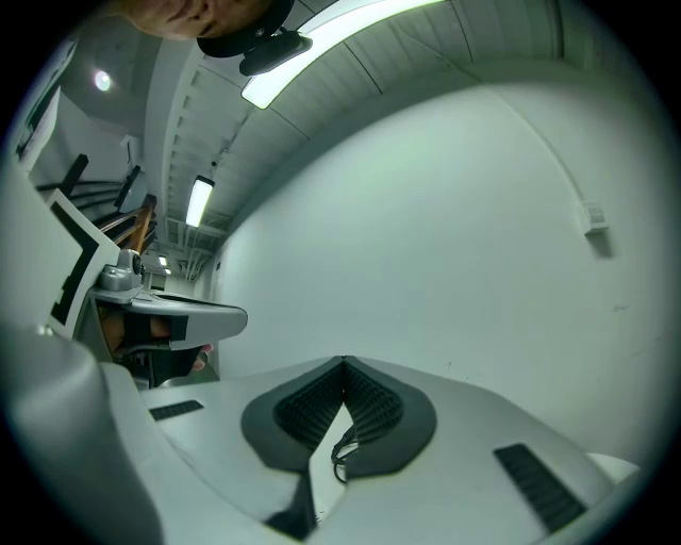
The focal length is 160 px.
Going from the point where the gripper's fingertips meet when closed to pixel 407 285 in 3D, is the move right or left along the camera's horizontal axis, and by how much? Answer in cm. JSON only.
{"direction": "right", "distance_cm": 21.7}

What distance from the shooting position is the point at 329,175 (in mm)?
885

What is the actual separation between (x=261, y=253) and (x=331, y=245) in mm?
811

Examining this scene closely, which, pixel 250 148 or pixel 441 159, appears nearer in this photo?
pixel 441 159

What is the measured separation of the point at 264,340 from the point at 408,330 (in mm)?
949

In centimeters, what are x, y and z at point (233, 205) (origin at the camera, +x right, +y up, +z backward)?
(-173.3, 111.1, -215.5)

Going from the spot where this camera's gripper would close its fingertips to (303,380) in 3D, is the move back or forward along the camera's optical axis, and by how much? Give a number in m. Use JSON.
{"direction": "back", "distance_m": 0.031}

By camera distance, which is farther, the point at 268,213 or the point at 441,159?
the point at 268,213

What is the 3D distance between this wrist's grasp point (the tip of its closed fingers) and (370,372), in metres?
0.032

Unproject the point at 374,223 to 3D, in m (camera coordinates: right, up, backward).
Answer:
(0.127, 0.213, -0.626)

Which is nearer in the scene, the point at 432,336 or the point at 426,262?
the point at 432,336

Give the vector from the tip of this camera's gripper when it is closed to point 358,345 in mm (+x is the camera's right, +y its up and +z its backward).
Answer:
(65, -206, -462)

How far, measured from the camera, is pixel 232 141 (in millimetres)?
1102

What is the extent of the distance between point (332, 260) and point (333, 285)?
0.389ft

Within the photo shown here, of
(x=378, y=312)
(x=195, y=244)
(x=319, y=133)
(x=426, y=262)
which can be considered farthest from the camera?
(x=195, y=244)

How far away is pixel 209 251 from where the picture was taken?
10.102 feet

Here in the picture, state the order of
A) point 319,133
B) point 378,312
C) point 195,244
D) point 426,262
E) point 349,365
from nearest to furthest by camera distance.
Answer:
point 349,365
point 426,262
point 378,312
point 319,133
point 195,244

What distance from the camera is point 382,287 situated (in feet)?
1.818

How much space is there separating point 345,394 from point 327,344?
23.58 inches

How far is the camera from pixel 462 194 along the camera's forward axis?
425 millimetres

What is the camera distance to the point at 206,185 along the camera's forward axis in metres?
1.233

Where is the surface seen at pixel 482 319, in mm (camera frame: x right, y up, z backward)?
(380, -120, -347)

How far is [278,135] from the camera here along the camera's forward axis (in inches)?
46.33

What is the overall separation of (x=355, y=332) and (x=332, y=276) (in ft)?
0.865

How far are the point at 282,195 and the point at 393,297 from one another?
4.085 feet

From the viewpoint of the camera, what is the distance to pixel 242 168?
4.921 ft

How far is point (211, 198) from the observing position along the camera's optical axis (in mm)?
1881
